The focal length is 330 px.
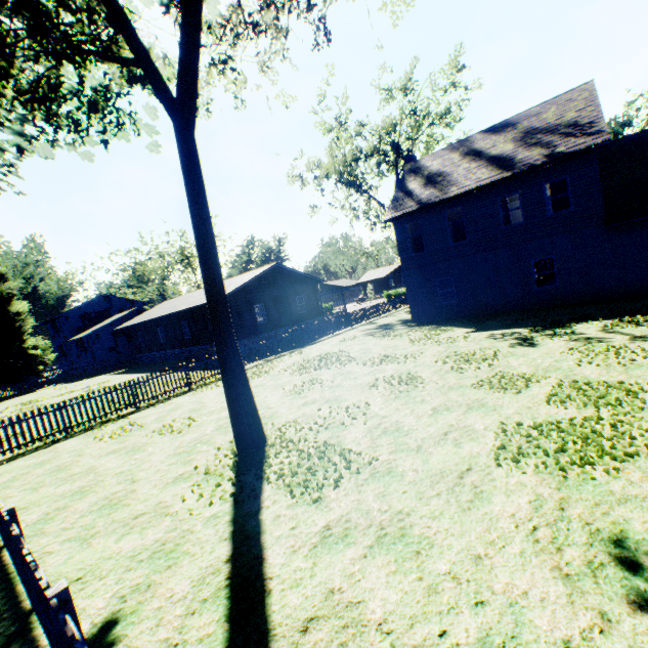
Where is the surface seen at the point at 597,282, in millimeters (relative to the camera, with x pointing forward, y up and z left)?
(15491, 1982, -12924)

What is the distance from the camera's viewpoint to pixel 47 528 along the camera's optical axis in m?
5.90

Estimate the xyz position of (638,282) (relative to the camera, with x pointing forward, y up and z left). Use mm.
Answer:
(14630, 1872, -14038)

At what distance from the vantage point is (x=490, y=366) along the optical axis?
9.34 metres

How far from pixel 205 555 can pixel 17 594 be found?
2.59 metres

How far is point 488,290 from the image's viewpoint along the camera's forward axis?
18.4 meters

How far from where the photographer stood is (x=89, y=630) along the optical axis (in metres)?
3.58

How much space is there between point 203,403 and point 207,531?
8273 millimetres

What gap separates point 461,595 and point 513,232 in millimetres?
18084

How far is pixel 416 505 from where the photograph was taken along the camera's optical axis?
14.5 ft

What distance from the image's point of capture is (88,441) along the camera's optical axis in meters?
10.9

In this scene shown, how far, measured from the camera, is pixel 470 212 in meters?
18.2

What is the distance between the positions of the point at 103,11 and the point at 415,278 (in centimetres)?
1785

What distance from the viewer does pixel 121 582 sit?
418cm

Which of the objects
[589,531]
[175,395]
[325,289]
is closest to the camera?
[589,531]

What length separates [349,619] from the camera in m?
3.07

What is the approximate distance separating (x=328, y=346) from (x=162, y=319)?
20639 mm

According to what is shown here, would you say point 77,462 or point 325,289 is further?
point 325,289

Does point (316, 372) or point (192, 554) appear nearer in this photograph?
point (192, 554)

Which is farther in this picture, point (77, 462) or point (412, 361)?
point (412, 361)

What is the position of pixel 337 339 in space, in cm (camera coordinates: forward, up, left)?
(2218, -105, -89)

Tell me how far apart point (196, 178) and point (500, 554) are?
7724 mm

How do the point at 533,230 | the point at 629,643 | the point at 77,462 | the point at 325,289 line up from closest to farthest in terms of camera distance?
the point at 629,643
the point at 77,462
the point at 533,230
the point at 325,289
